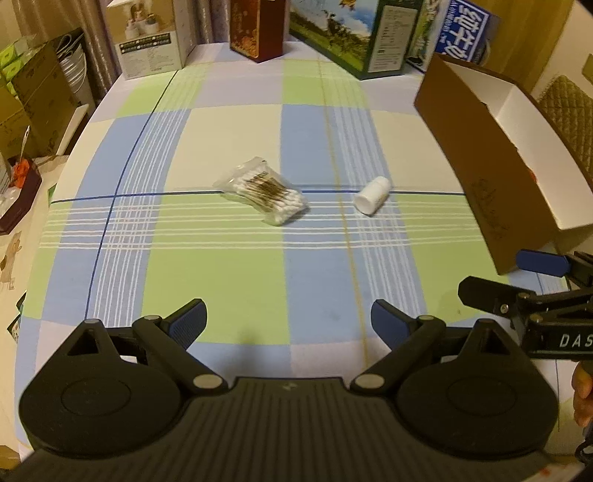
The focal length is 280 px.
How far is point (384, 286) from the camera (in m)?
0.27
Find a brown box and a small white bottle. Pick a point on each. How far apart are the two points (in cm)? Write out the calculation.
Brown box: at (478, 174), depth ~ 30.6 cm
Small white bottle: at (371, 195), depth ~ 30.2 cm
Gap across the image ~ 16.8 cm
Depth gap = 30.6 - 30.2 = 0.4 cm
Distance = sqrt(gap across the image**2 + depth gap**2) = sqrt(16.8**2 + 0.4**2) = 16.8 cm
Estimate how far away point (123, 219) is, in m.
0.29
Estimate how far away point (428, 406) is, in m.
0.05
